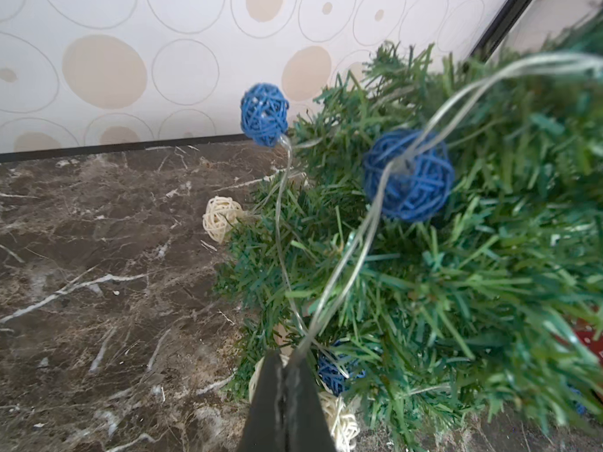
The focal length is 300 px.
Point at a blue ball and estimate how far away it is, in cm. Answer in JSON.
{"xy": [262, 103], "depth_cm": 13.7}
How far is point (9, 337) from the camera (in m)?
0.29
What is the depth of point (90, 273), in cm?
34.8
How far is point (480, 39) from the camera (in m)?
0.67
